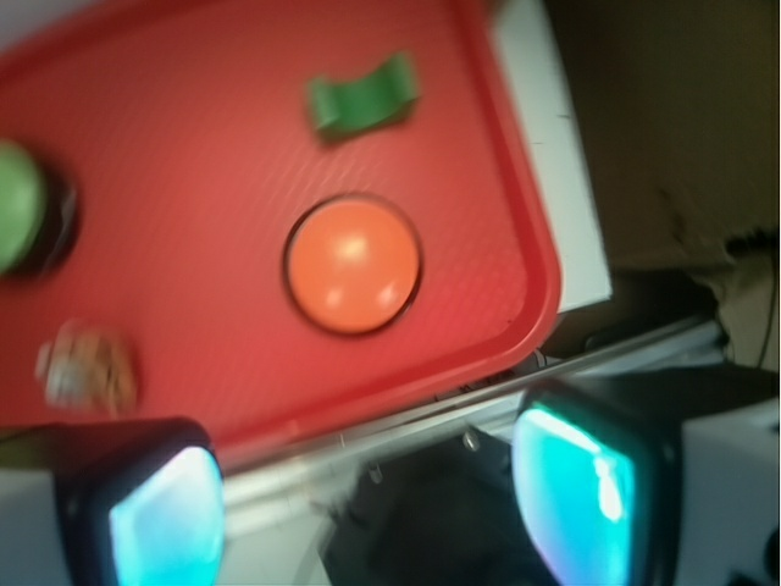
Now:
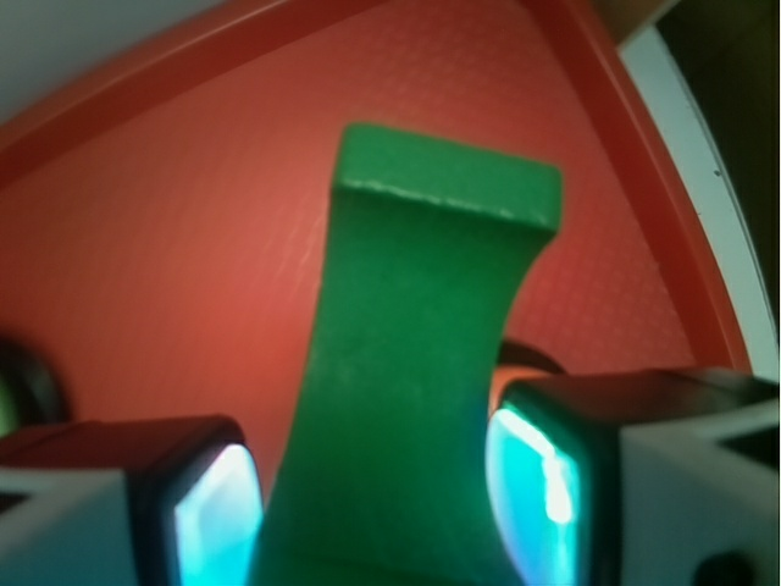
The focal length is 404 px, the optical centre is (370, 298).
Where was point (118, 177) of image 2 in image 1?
[133, 70]
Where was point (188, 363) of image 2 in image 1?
[161, 197]
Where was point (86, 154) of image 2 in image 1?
[113, 52]
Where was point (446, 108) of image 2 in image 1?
[358, 48]
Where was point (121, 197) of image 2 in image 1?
[133, 83]
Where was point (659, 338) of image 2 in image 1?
[490, 226]
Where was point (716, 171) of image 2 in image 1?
[559, 114]
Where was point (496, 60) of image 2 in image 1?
[399, 19]
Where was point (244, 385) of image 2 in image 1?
[197, 216]
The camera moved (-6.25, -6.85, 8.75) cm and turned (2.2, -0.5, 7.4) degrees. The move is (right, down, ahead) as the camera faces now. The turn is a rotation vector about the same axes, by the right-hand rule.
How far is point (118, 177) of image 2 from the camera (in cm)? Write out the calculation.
In image 1: (133, 70)
Lens distortion: too large to triangulate
Estimated depth: about 18.1 cm
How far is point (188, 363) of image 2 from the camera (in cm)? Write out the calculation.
In image 1: (161, 197)
Lens distortion: small
Without the rotation = (161, 197) rotated by (-2.2, 0.5, -7.4) degrees = (157, 241)
Parallax in y = 241 - 363 = -122 px
Pixels from centre = 241 - 298 = -57 px
Depth = (focal length * move down - pixels from centre * move ahead) / parallax = (404 * (-6.85) - (-57) * 8.75) / (-122) = (-2767.4 - (-498.75)) / (-122) = -2268.65 / (-122) = 18.6 cm
